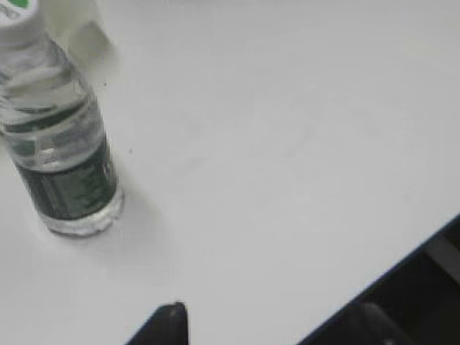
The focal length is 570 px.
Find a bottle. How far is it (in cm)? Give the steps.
Location: (47, 119)
Edge pixels: (0, 132), (90, 88)
Span in pixels = √((90 − 0)² + (132 − 88)²) = 100 px
Actual span ≈ 5.3 cm
Distance from the camera = focal length × actual span / span in pixels = 570 × 5.3 / 100 = 30.2 cm
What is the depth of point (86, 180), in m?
0.351
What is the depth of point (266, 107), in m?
0.472
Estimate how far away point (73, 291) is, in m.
0.371
